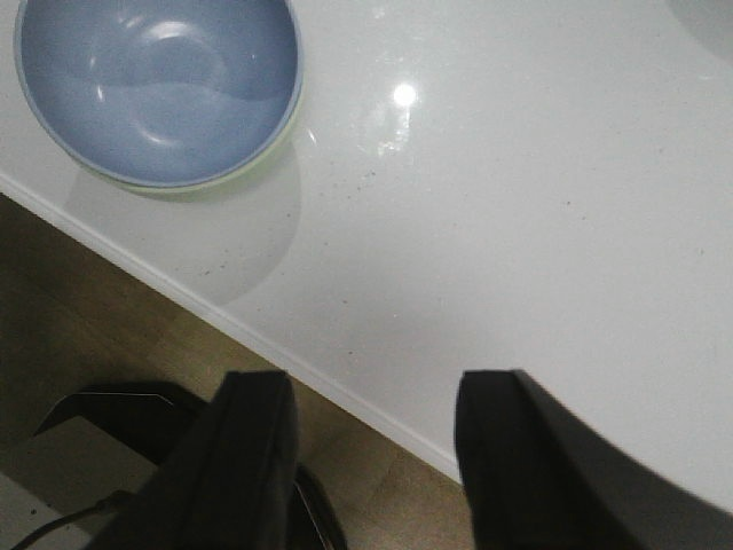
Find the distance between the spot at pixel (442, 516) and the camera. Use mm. The camera is 1019 millimeters from the spot at pixel (442, 516).
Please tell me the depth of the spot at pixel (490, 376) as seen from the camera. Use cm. About 10.3 centimeters from the camera.
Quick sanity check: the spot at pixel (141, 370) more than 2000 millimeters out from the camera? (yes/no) no
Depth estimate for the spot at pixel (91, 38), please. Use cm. Maybe 31.3 centimeters.
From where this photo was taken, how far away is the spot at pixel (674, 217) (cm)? Somewhere near 33.7 centimeters.
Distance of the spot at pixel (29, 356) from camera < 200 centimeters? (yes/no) yes
